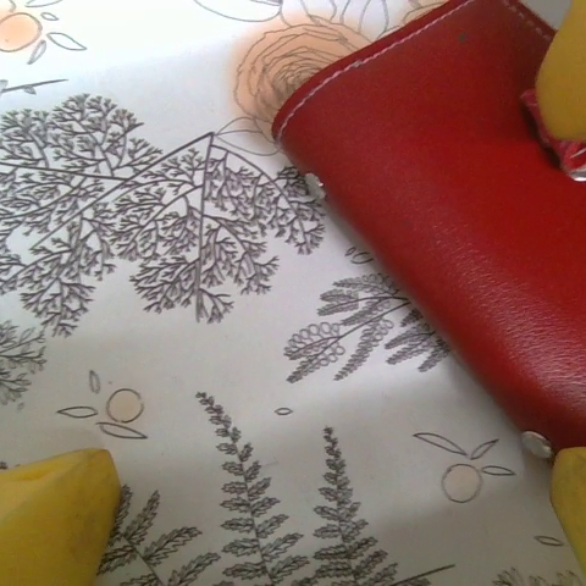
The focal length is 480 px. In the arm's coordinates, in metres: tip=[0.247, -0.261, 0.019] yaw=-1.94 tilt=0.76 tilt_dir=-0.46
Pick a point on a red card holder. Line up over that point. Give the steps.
Red card holder: pixel (576, 293)
Where the gripper would land: (349, 466)
Error right in the picture ≈ 0.045 m
Error up in the picture ≈ 0.033 m
Picture right, in the arm's axes = (cos(yaw), sin(yaw)) = (cos(-1.94), sin(-1.94)) = (-0.361, -0.933)
Picture up, in the arm's axes = (-sin(yaw), cos(yaw)) = (0.933, -0.361)
Move = error right * picture right + error up * picture up = 0.045 * (-0.361, -0.933) + 0.033 * (0.933, -0.361) = (0.015, -0.054) m
Goal = tip + move = (0.247, -0.261) + (0.015, -0.054) = (0.262, -0.315) m
Length of the move = sqrt(0.015^2 + (-0.054)^2) = 0.056 m
Already lined up (within 0.02 m)? 0.056 >= 0.02, so no
